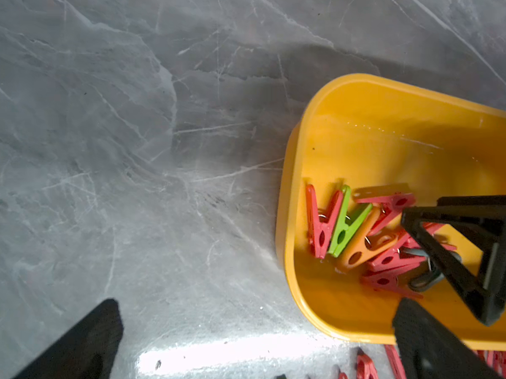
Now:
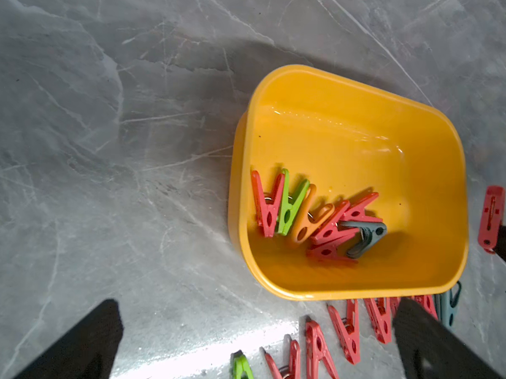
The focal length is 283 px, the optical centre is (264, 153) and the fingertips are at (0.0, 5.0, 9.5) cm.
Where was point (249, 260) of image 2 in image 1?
[292, 284]
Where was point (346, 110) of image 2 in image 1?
[416, 121]
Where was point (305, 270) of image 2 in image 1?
[358, 300]
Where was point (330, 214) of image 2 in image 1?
[391, 244]
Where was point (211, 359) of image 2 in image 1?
out of view
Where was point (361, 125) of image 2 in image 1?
[434, 138]
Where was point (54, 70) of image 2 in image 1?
[116, 83]
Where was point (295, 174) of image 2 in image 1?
[355, 191]
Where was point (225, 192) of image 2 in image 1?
[274, 207]
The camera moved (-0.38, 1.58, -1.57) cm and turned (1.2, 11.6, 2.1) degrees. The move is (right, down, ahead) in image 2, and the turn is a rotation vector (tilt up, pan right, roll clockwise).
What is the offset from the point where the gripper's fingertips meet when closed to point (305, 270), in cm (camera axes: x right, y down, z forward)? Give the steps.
In image 1: (358, 300)
Lens distortion: small
With the camera's turn undone = (358, 300) rotated by (-1.2, -11.6, -2.1) degrees = (303, 298)
Parallax in y = 298 − 270 = 28 px
Pixels from centre = 298 − 153 = 145 px
Depth = (focal length × move down − pixels from centre × move ahead) / parallax = (283 × 1.58 − 145 × (-1.57)) / 28 = (447.14 − (-227.65)) / 28 = 674.79 / 28 = 24.1 cm
Right of the camera ≈ 3.5 cm
Down from the camera ≈ 9.4 cm
Offset = (right, down, depth) − fingertips = (3.5, 9.4, 24.1) − (0.0, 5.0, 9.5) = (3.5, 4.4, 14.6) cm
Between the fingers? no
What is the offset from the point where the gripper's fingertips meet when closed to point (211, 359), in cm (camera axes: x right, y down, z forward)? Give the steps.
In image 1: out of view, so can't triangulate
Depth by eye ≈ 22.7 cm
Right of the camera ≈ -4.2 cm
Down from the camera ≈ 15.5 cm
Offset = (right, down, depth) − fingertips = (-4.2, 15.5, 22.7) − (0.0, 5.0, 9.5) = (-4.2, 10.5, 13.2) cm
Between the fingers? no
